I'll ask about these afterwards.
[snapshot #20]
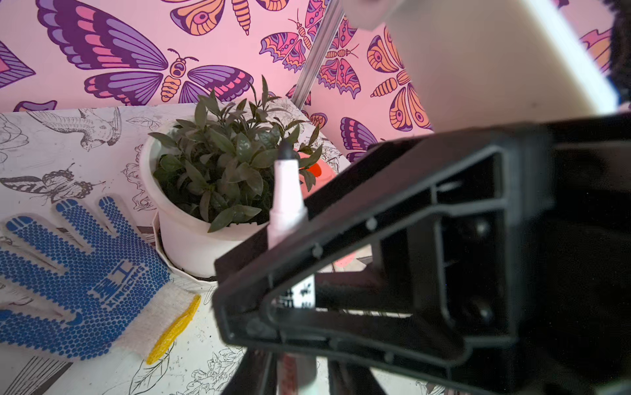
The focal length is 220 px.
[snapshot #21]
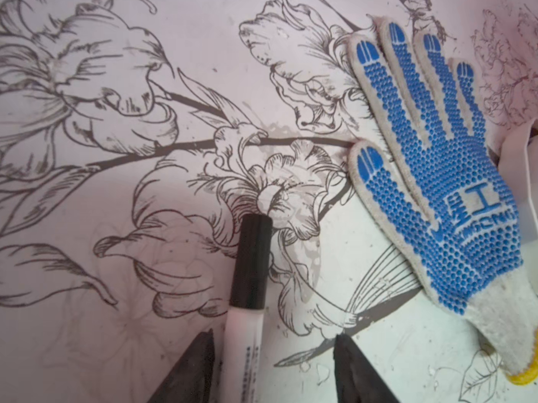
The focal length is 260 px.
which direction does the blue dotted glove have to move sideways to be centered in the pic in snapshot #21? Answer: left
